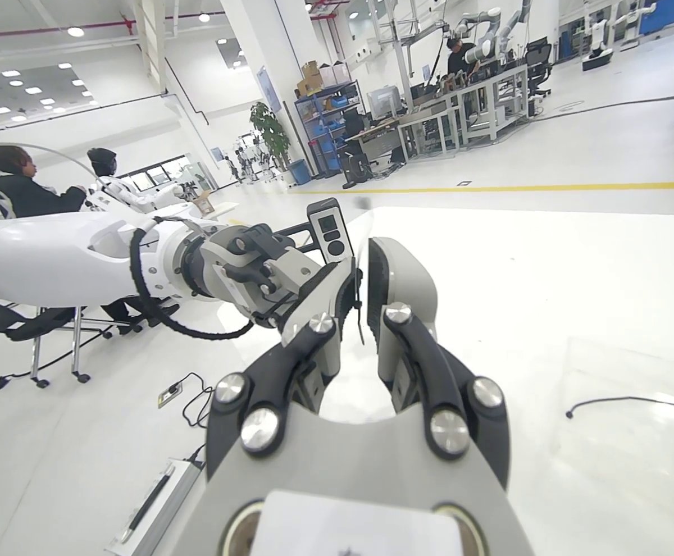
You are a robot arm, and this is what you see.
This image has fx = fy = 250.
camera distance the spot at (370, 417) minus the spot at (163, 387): -1.34 m
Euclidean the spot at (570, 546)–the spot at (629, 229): 0.42 m
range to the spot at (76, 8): 4.28 m
